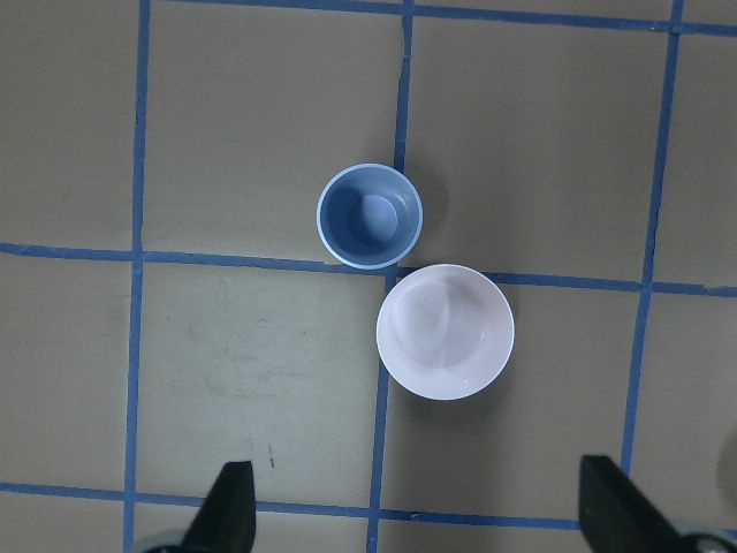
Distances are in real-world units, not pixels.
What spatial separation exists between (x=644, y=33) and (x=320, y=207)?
1.096 ft

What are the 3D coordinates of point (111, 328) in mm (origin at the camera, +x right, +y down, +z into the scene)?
(-250, 51, 507)

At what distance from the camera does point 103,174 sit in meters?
0.495

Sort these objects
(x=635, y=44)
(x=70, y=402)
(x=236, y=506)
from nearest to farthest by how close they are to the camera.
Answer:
(x=236, y=506) < (x=635, y=44) < (x=70, y=402)

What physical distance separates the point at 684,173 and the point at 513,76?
0.596ft

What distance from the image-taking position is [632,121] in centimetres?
48.6

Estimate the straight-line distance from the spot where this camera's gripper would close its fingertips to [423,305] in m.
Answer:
0.343

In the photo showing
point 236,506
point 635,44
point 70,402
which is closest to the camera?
point 236,506

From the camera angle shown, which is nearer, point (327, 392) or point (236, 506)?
point (236, 506)

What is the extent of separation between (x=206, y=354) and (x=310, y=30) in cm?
31.5

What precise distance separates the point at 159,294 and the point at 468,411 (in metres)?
0.314

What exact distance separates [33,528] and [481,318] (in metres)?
0.485

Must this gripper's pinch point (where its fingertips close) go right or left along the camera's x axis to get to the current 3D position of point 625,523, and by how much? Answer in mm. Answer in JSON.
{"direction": "right", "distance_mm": 44}

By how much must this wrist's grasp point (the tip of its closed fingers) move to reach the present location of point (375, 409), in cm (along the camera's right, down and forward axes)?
(-1.0, 7.0, 35.0)

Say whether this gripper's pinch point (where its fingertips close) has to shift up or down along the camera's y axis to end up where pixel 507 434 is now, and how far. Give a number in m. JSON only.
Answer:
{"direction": "down", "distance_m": 0.094}

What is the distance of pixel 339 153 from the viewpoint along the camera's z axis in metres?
0.493

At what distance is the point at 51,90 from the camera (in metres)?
0.490

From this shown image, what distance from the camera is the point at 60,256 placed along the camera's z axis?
50.2 cm

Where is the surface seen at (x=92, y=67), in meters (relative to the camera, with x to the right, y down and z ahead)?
(-0.258, -0.191, 0.487)

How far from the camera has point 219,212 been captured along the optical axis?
49.7 cm

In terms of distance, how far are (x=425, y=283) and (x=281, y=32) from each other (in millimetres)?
264

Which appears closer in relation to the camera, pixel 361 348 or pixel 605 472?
pixel 605 472

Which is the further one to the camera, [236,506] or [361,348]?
[361,348]

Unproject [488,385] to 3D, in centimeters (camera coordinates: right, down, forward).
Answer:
(11.0, 10.5, 50.7)

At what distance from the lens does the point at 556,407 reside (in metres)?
0.508

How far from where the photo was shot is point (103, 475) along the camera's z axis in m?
0.519

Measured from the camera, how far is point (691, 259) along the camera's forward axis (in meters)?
0.495
